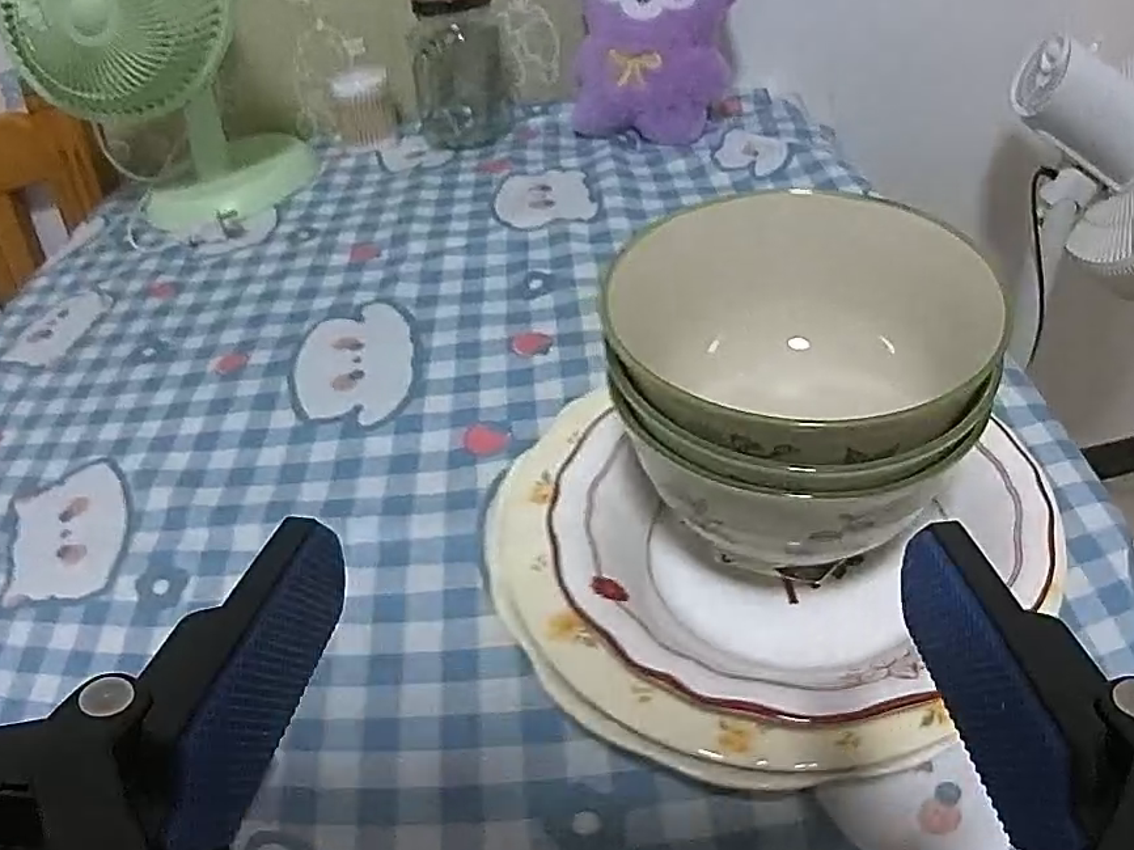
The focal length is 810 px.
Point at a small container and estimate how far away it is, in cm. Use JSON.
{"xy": [360, 102], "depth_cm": 68.6}
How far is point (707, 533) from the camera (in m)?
0.24
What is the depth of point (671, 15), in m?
0.65
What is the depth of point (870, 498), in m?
0.20
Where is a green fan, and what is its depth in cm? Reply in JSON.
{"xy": [131, 30], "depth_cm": 48.4}
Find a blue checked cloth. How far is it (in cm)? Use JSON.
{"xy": [314, 436], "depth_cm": 39.0}
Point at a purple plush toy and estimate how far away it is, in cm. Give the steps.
Location: (648, 30)
Edges: (586, 15), (725, 26)
Span in the image = √((725 - 586)² + (26 - 15)²) = 139 px
Actual span ≈ 12.1 cm
Distance from the camera = focal length × actual span / span in the image = 810 × 12.1 / 139 = 70.5 cm
